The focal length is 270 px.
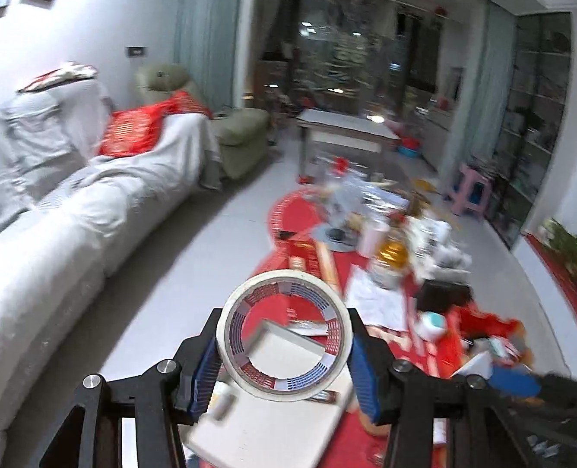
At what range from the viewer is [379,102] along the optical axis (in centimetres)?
355.3

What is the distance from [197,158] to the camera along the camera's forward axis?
139.0 centimetres

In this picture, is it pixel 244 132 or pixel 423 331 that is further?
pixel 244 132

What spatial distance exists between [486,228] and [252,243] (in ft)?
7.151

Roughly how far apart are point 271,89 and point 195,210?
99.41 inches

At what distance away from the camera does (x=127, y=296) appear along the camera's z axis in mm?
1011

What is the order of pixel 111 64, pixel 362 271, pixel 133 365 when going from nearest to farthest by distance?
pixel 362 271 → pixel 133 365 → pixel 111 64

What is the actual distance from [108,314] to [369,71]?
4.184m

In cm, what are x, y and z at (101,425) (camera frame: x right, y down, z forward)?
(-5.2, 5.2, 4.5)

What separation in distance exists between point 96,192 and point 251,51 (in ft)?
7.227

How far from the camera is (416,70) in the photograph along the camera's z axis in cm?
312.7

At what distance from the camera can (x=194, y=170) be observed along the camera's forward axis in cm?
137.7

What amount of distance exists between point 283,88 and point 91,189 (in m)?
3.492

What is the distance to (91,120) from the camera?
3.716 feet

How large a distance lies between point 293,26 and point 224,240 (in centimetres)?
354.9

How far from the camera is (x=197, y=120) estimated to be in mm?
1355

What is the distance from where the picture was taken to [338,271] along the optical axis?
69.1 centimetres

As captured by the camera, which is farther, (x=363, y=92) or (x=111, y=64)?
(x=363, y=92)

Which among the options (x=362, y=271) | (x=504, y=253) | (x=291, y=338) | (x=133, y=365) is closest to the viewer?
(x=291, y=338)

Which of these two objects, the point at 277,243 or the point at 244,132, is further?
the point at 244,132

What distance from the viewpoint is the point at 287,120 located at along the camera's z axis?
3619mm

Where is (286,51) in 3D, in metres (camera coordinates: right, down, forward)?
(-0.023, -2.747, 3.297)

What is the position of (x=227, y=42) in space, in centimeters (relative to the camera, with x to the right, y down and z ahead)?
(-56.6, -183.8, 200.4)
